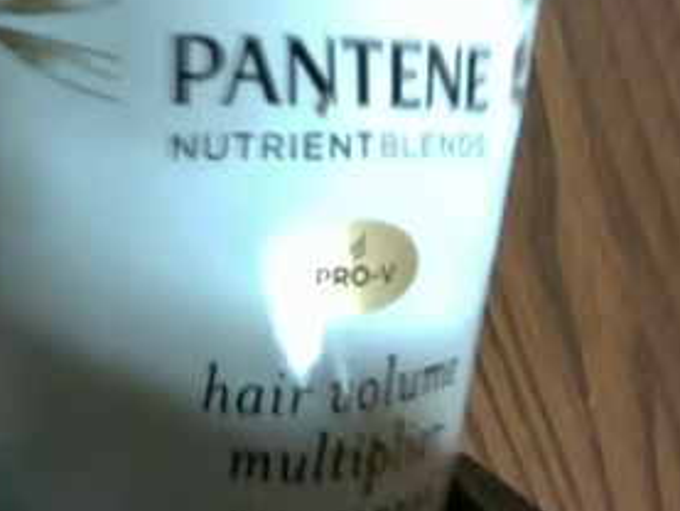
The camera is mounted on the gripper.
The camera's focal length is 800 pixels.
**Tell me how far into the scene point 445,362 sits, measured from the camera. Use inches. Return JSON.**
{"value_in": 3.1}

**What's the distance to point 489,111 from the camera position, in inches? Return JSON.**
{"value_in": 2.9}

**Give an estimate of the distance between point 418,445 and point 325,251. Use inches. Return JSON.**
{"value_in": 0.9}

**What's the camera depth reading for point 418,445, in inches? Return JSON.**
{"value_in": 3.1}

